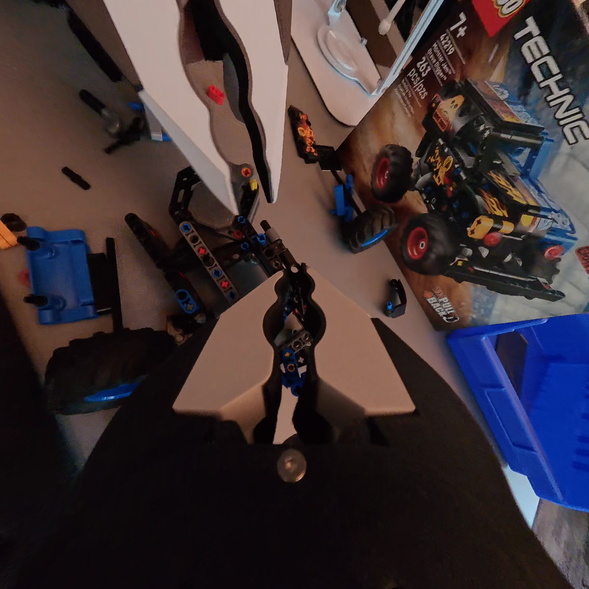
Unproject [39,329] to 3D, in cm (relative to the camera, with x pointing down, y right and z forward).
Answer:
(2.0, -14.3, 13.8)

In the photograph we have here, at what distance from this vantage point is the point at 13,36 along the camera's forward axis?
16.8cm

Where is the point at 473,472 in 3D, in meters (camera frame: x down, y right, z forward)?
(0.037, 0.038, 0.052)

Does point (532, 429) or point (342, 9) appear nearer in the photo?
point (532, 429)

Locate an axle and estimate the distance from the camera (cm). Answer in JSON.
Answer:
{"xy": [280, 252], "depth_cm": 14.9}

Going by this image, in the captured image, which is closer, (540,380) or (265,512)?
(265,512)

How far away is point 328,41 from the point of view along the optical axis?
13.40 inches

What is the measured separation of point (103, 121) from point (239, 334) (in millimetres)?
210

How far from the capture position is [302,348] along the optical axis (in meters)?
0.15

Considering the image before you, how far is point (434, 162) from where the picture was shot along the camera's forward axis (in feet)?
0.77

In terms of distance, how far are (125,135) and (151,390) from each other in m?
0.20

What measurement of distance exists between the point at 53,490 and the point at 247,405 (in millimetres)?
129

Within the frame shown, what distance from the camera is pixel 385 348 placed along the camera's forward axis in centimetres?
8.2

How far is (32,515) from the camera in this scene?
0.11 m

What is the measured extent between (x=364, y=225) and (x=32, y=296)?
0.24 metres

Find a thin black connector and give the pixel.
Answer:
(293,269)

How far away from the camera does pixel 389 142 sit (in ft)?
0.84

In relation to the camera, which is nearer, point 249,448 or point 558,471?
point 249,448

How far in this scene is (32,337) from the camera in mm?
136
